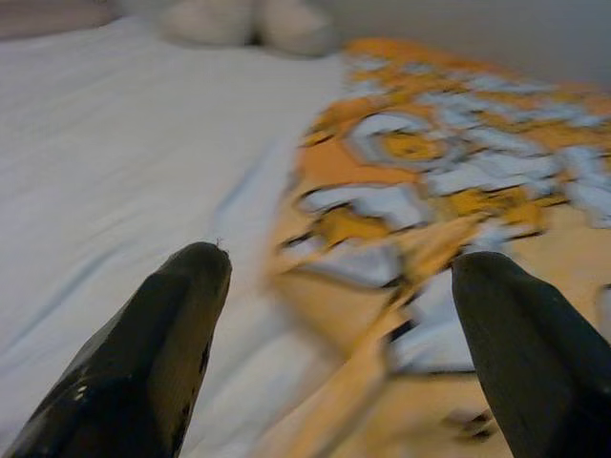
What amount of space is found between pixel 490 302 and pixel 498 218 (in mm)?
371

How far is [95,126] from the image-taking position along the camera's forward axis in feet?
1.808

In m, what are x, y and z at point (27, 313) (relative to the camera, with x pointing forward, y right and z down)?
(0.279, -0.207, 0.059)

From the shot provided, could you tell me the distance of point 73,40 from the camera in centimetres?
93.6

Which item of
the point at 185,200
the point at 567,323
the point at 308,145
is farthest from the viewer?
the point at 308,145

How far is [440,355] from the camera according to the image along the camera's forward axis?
21.8 cm

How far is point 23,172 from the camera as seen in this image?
428 mm

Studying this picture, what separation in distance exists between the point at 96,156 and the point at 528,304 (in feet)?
1.712

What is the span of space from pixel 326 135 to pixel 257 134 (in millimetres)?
104

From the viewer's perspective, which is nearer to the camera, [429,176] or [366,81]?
[429,176]

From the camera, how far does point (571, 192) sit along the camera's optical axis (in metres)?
0.494

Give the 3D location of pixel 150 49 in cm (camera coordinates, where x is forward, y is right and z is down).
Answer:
(94.1, -39.8, -45.0)

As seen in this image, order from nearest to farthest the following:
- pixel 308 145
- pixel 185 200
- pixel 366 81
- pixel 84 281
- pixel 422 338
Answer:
pixel 422 338 → pixel 84 281 → pixel 185 200 → pixel 308 145 → pixel 366 81

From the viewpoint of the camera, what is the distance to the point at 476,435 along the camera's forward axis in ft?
0.638

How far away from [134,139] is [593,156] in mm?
695

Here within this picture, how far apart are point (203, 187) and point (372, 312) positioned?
26.8cm

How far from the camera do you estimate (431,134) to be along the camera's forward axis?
2.009 feet

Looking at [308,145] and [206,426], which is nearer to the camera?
[206,426]

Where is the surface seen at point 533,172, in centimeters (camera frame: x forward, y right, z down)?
(53.2, 30.3, -8.3)

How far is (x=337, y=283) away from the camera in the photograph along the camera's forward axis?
270mm

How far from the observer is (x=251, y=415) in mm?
238

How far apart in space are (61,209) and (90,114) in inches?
10.82

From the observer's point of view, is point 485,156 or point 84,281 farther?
point 485,156
